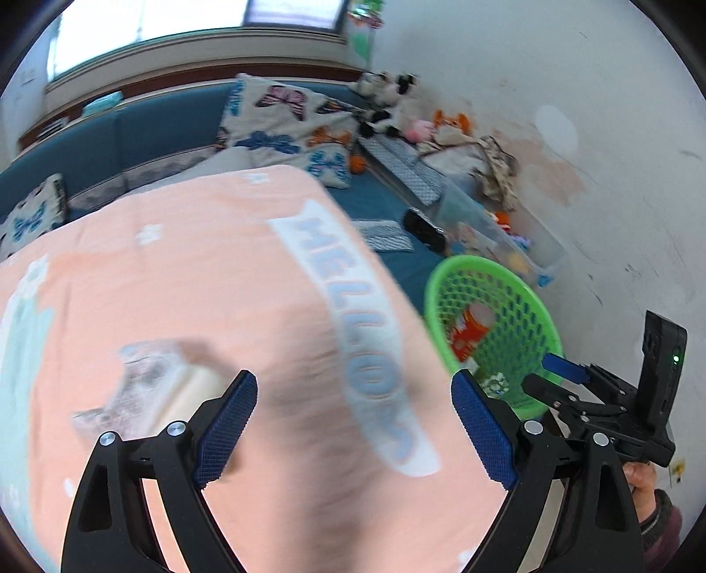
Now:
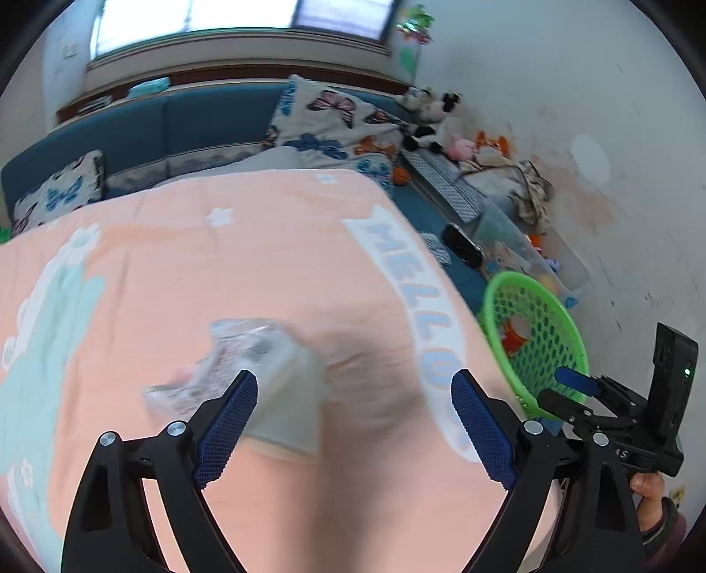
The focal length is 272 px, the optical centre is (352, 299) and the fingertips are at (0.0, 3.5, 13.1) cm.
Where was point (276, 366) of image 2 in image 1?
[168, 388]
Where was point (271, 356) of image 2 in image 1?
[163, 379]
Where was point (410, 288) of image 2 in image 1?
[338, 287]
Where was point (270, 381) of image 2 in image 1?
[164, 402]
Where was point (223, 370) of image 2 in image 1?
[127, 395]
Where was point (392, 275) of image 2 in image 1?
[318, 274]
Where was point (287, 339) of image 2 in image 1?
[180, 361]
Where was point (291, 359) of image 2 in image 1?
[182, 381]
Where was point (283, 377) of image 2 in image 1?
[177, 398]
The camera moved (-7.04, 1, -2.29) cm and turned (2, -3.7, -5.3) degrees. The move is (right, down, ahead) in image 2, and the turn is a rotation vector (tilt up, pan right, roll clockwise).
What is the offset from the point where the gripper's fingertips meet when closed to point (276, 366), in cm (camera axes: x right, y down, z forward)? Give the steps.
Match in image 1: (168, 388)
Lens distortion: too large to triangulate
Depth ≈ 17.7 cm
Right of the camera ≈ -5.2 cm
Down from the camera ≈ 4.6 cm
Offset = (right, down, depth) − fingertips = (-5.2, 4.6, 17.7) − (0.0, 3.5, 13.1) = (-5.2, 1.1, 4.6) cm
Between the fingers? no
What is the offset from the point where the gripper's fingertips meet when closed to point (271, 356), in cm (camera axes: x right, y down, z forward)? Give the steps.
Match in image 1: (163, 379)
Lens distortion: too large to triangulate
Depth ≈ 17.9 cm
Right of the camera ≈ -5.6 cm
Down from the camera ≈ 4.0 cm
Offset = (right, down, depth) − fingertips = (-5.6, 4.0, 17.9) − (0.0, 3.5, 13.1) = (-5.6, 0.5, 4.8) cm
Between the fingers? no
